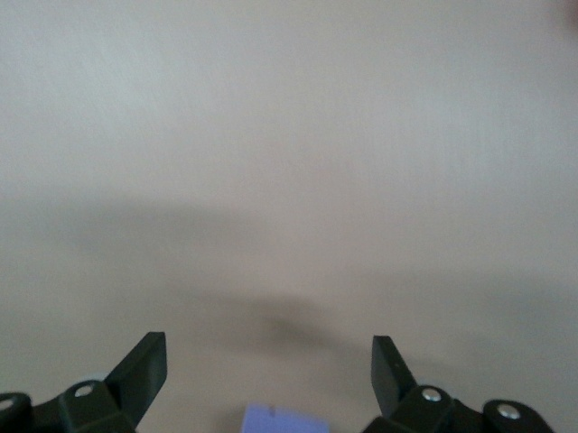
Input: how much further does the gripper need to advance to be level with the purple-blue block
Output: Only counting the approach direction, the purple-blue block is forward of the fingertip plane by 6.6 centimeters.
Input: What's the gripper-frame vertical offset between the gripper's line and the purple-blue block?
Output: In the wrist camera image, the vertical offset of the purple-blue block from the gripper's pointing line is 7.9 centimeters down.
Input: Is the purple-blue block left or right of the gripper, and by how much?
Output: The lateral move that lines the hand up with the purple-blue block is 1.0 centimeters to the left.
